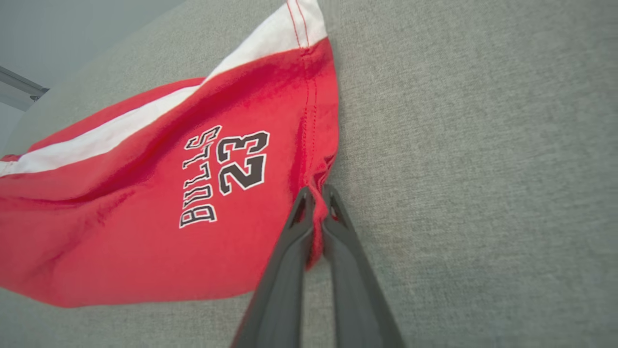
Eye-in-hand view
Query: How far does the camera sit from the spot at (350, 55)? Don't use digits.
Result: Six inches
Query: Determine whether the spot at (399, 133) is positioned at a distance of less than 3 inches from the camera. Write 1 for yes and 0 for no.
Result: 0
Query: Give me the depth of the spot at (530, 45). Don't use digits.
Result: Five inches
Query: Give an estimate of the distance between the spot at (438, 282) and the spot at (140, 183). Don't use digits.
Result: Seven inches
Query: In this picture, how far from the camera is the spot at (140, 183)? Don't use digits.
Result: Six inches
